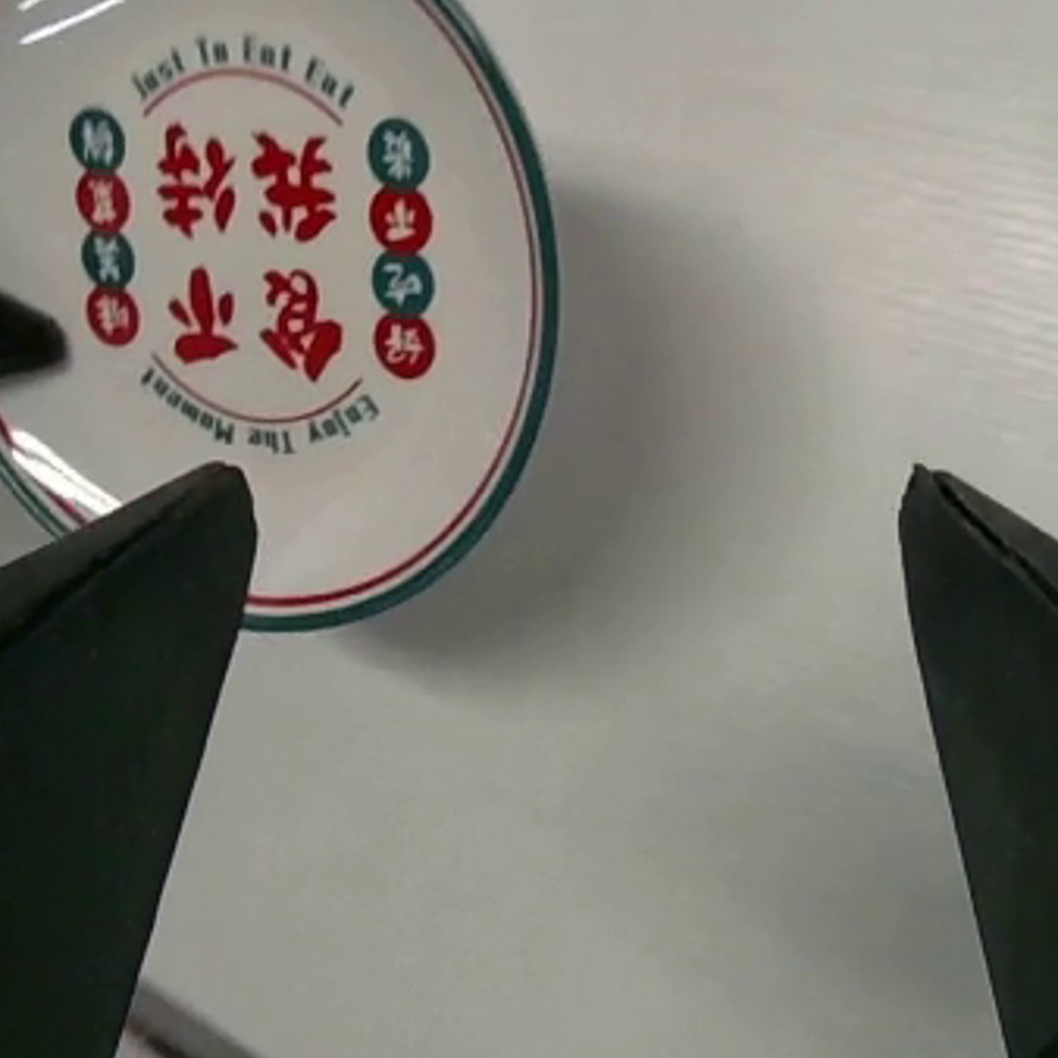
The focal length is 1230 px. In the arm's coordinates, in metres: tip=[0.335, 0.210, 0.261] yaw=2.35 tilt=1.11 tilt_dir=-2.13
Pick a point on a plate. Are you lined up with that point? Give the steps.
Plate: at (220, 126)
Where the gripper would land if lowered straight down: (959, 547)
Offset right in the image ≈ -0.159 m
Offset up in the image ≈ 0.106 m
Image right, in the arm's axes = (cos(yaw), sin(yaw)) = (cos(2.35), sin(2.35)) = (-0.703, 0.711)
Image up, in the arm's axes = (-sin(yaw), cos(yaw)) = (-0.711, -0.703)
Move = offset right * image right + offset up * image up = -0.159 * (-0.703, 0.711) + 0.106 * (-0.711, -0.703) = (0.036, -0.188) m
New position = tip + move = (0.335, 0.210) + (0.036, -0.188) = (0.371, 0.022) m
Length of the move = sqrt(0.036^2 + (-0.188)^2) = 0.191 m
Lined up (within 0.02 m)? 0.191 >= 0.02, so no
